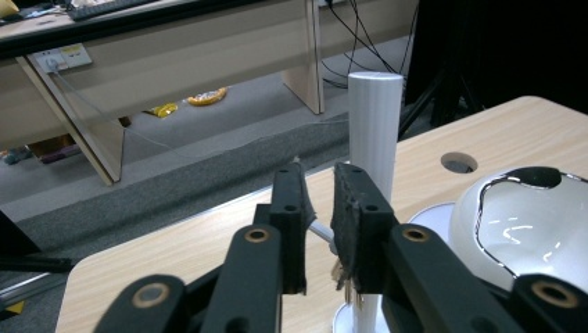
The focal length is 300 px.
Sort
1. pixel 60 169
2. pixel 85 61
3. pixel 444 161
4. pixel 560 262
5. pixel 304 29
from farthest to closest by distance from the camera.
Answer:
pixel 60 169 → pixel 304 29 → pixel 85 61 → pixel 444 161 → pixel 560 262

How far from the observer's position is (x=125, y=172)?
5.014 ft

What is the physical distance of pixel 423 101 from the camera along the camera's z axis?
4.734 ft

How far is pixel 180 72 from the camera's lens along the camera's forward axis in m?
1.33

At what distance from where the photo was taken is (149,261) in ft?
1.23

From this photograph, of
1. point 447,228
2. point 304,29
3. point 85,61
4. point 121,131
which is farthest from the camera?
point 121,131

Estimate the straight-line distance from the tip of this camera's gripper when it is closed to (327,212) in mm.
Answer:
295

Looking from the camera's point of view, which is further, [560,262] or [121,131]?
[121,131]

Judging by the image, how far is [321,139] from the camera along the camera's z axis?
157.0 centimetres

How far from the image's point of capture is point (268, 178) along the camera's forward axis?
4.544 ft

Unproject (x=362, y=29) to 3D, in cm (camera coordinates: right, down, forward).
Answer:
(36.4, -72.9, 159.6)

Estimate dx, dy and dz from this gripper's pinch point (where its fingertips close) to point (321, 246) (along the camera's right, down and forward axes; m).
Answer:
(0.023, 0.088, 0.250)

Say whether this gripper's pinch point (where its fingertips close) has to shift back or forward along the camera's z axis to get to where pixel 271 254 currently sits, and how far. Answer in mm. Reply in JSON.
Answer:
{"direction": "back", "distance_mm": 51}

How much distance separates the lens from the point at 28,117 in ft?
3.91

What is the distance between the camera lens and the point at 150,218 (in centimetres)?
126.3

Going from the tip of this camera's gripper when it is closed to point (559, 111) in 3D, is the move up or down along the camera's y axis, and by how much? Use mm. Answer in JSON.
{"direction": "up", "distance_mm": 103}

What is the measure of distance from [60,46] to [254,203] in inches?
28.45

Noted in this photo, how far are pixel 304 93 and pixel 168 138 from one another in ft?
2.76

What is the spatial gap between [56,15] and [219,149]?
846 millimetres

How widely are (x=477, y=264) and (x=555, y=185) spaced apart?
0.09 meters

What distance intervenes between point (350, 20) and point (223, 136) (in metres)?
0.91

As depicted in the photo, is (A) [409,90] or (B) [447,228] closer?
(B) [447,228]

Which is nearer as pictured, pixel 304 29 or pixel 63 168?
pixel 304 29

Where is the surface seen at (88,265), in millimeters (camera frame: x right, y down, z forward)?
(-263, 126, 381)

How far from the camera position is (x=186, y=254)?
0.38 meters

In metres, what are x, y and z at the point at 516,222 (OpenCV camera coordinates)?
(0.222, 0.056, 0.298)

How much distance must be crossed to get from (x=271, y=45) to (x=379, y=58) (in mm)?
914
